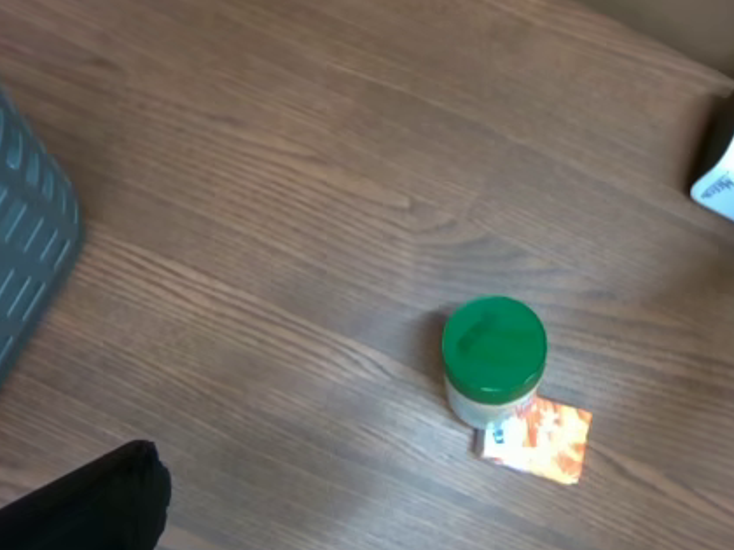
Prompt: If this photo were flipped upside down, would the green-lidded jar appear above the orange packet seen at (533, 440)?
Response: no

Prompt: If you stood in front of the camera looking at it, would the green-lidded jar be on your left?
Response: yes

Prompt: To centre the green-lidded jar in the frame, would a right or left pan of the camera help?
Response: right

